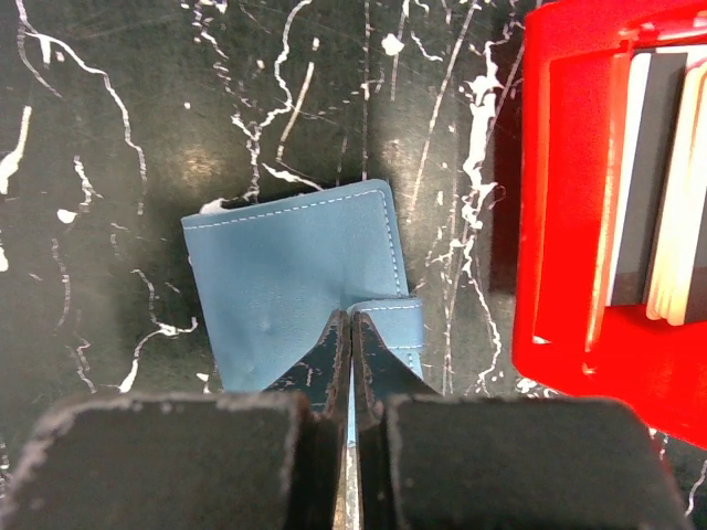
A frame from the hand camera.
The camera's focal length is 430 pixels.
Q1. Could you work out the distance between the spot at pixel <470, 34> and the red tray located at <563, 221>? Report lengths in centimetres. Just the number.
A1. 7.3

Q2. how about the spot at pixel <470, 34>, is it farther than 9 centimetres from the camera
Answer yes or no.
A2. Yes.

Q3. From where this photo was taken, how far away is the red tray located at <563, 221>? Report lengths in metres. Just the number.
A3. 0.133

